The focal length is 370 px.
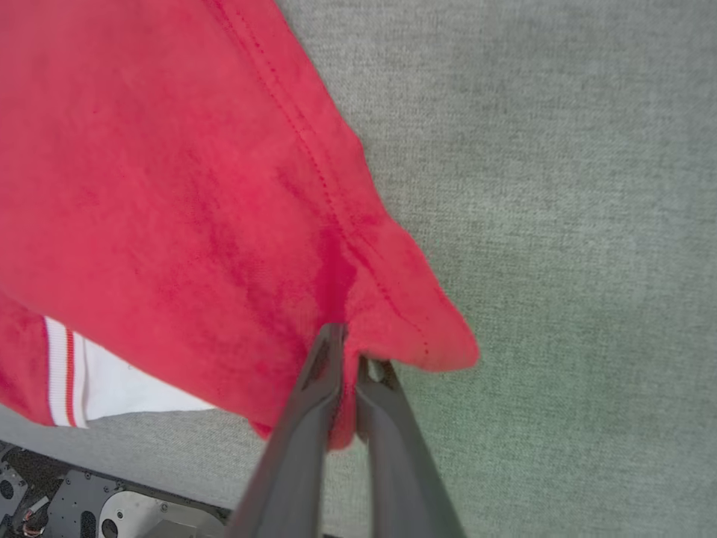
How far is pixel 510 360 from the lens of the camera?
123mm

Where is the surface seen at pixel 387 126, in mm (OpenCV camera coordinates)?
(10, -46, 122)

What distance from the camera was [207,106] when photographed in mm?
124

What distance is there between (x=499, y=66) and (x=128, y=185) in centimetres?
12.7

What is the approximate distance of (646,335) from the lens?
0.12m

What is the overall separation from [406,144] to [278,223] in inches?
1.94

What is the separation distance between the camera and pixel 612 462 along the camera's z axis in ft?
0.40

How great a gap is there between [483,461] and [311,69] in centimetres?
14.4

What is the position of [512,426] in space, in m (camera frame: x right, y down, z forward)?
(0.051, 0.052, 0.125)

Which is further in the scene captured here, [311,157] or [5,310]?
[5,310]

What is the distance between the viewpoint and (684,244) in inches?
4.42

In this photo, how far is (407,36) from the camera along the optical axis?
4.70 inches

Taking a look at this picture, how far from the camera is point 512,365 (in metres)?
0.12

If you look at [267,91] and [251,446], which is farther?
[251,446]

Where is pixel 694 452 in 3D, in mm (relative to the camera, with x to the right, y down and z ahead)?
(106, 58, 117)

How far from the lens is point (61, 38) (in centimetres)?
12.6

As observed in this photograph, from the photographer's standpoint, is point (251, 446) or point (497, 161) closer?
point (497, 161)

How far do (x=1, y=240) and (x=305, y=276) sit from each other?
0.12 m

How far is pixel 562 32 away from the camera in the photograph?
0.372 ft

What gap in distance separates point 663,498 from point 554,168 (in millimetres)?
112
